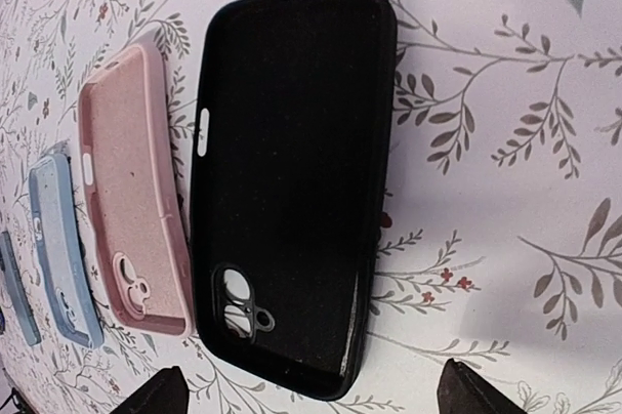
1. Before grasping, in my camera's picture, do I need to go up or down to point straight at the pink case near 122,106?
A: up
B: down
A
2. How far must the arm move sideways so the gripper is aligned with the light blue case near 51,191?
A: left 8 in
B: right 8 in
A
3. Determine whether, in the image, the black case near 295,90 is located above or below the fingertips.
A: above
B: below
A
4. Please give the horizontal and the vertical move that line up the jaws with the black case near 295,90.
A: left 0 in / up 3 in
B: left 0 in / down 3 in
A
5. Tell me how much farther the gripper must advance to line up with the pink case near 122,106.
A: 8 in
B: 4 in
B
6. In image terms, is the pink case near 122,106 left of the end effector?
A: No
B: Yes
B
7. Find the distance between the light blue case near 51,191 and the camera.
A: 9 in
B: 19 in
A
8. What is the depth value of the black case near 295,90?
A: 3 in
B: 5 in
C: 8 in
B
